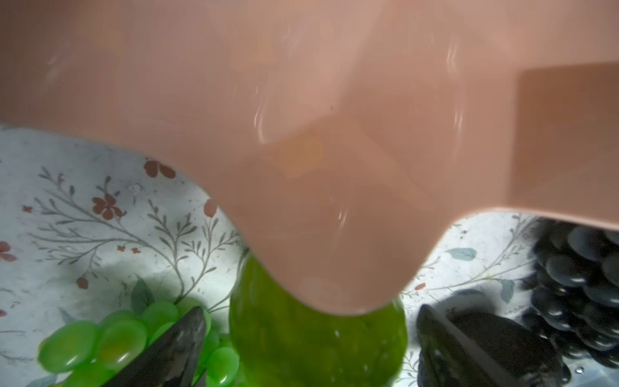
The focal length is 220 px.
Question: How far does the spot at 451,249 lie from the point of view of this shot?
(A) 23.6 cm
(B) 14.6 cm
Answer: B

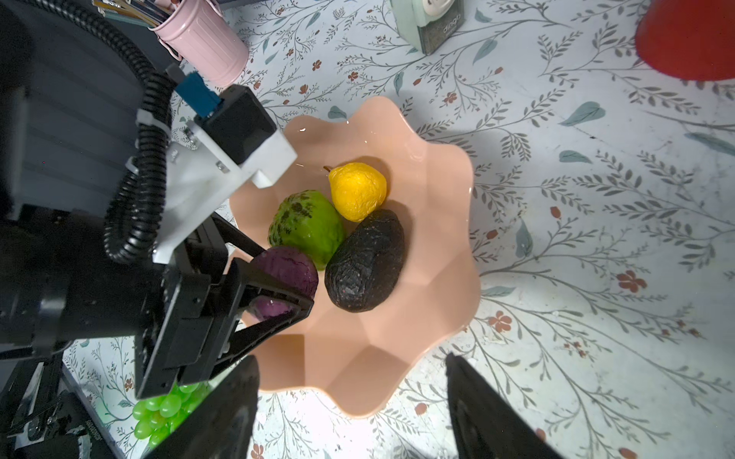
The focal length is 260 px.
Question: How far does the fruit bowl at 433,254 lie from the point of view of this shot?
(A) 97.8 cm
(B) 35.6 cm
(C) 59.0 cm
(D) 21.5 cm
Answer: D

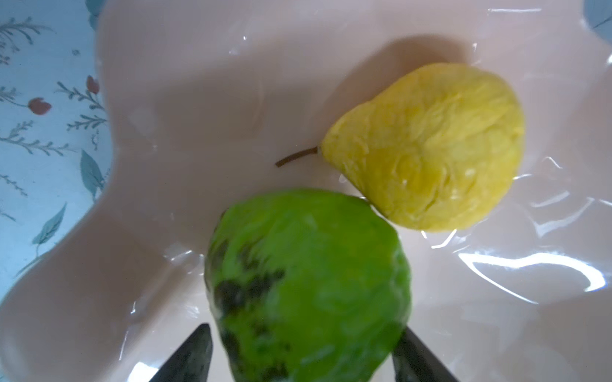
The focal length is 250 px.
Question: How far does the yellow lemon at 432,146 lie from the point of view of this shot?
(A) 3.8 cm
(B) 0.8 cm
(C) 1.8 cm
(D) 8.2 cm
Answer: D

